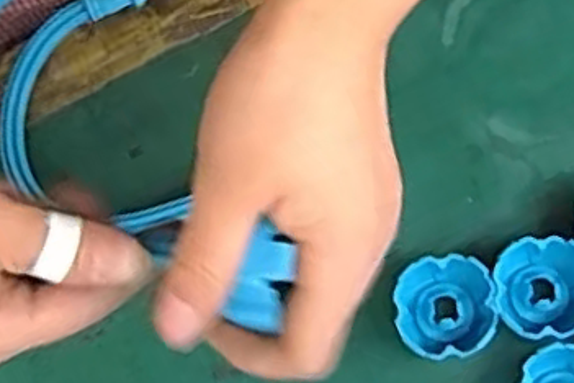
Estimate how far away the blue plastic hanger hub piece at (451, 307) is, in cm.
44.5
